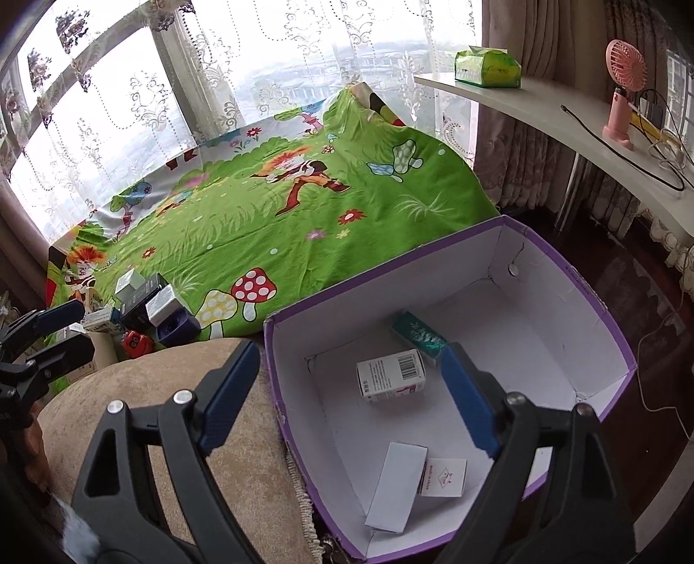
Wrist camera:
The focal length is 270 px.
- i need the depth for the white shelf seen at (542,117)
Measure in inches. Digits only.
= 11.3
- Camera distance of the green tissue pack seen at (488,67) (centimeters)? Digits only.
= 36.8
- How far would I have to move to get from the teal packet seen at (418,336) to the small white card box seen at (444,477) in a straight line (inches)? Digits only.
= 6.4
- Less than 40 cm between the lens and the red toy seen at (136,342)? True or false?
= true
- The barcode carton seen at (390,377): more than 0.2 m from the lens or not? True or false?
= true
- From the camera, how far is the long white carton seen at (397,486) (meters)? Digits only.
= 0.167
